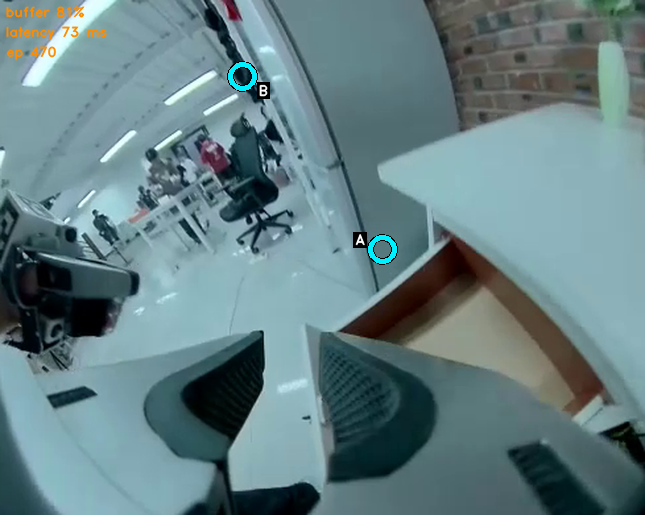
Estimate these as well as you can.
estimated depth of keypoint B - 87.9 centimetres
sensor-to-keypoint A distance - 84.4 centimetres
